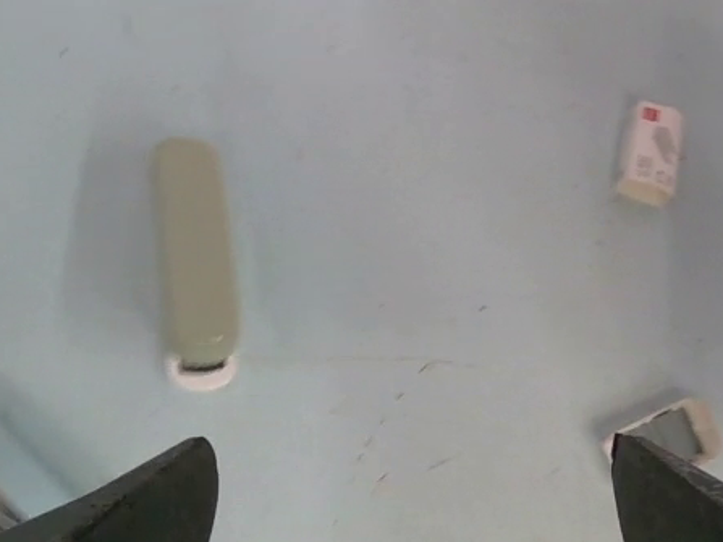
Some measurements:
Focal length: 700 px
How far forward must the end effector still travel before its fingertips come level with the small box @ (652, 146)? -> 26.5 cm
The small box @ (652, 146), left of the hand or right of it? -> right
